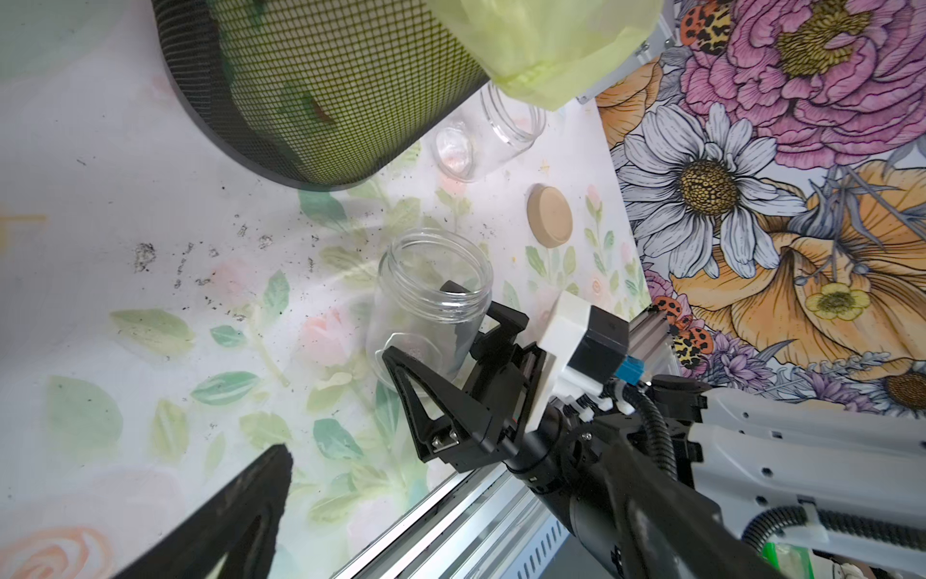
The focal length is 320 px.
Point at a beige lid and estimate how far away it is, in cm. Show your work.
Location: (548, 208)
Endpoints: (539, 187), (560, 245)
Apparent size = √((560 − 539)² + (245 − 187)²) = 62 px
Actual size ≈ 8.3 cm
Depth = focal length × actual size / apparent size = 320 × 8.3 / 62 = 42.8 cm
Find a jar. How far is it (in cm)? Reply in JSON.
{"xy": [448, 316], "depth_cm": 22.6}
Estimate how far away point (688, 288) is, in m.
0.665
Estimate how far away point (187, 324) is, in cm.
21.4
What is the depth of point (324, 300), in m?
0.270
